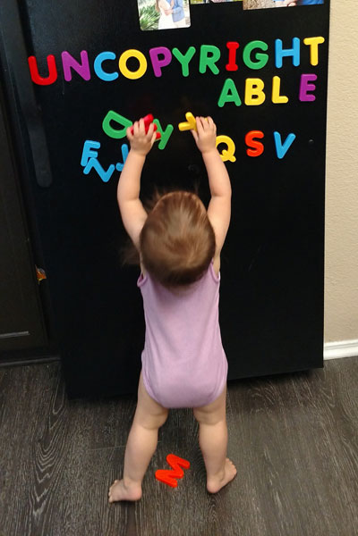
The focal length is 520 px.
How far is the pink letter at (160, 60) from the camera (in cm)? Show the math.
Edge pixels: (160, 46), (160, 76)
True size ≈ 7.4 cm
Apparent size = 76 - 46 = 30 px
Distance from the camera = focal length × true size / apparent size = 520 × 7.4 / 30 = 128.3 cm
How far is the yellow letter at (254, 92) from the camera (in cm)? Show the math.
Edge pixels: (254, 78), (254, 105)
True size ≈ 7.3 cm
Apparent size = 105 - 78 = 27 px
Distance from the camera = focal length × true size / apparent size = 520 × 7.3 / 27 = 140.6 cm
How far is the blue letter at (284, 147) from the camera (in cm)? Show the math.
Edge pixels: (278, 132), (278, 159)
True size ≈ 7.3 cm
Apparent size = 159 - 132 = 27 px
Distance from the camera = focal length × true size / apparent size = 520 × 7.3 / 27 = 140.6 cm
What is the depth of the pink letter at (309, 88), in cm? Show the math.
Edge pixels: (308, 73), (306, 102)
True size ≈ 7.5 cm
Apparent size = √((308 - 306)² + (102 - 73)²) = 29 px
Distance from the camera = focal length × true size / apparent size = 520 × 7.5 / 29 = 134.5 cm
